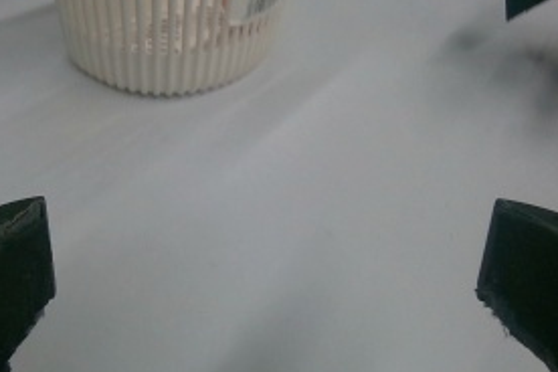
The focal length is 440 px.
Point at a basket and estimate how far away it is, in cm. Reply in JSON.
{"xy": [166, 11], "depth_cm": 22.1}
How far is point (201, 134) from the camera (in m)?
0.25
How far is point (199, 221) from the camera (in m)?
0.21
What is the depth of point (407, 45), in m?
0.35
